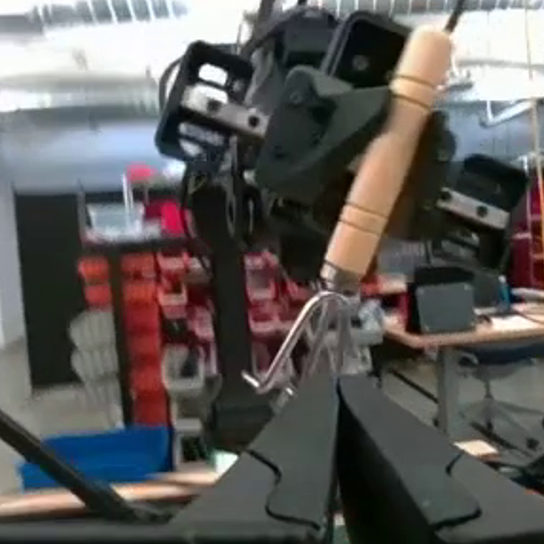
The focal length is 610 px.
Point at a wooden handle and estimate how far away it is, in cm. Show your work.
Position in the image: (425, 61)
Opposite edges: (338, 287), (437, 29)
Size in the image = sqrt((437 - 338)**2 + (287 - 29)**2) = 276 px
True size ~ 9.8 cm
Depth = focal length * true size / size in the image = 610 * 9.8 / 276 = 21.7 cm
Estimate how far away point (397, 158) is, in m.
0.223
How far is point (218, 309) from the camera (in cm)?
69.1
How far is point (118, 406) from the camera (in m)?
2.765
